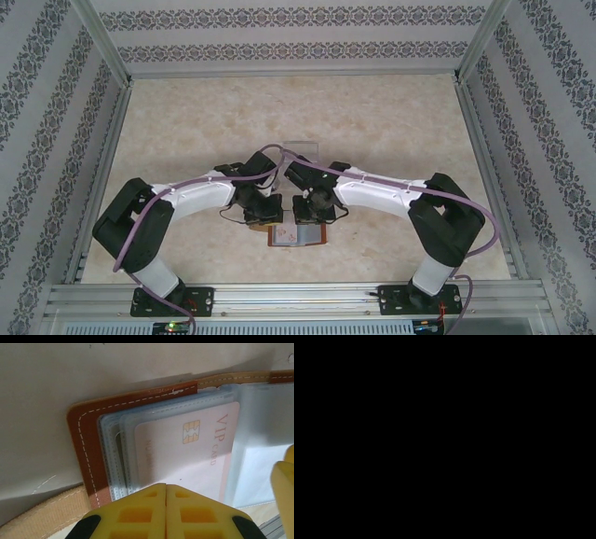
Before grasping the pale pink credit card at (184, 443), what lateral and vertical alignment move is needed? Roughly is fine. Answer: Right by 1cm / up by 2cm
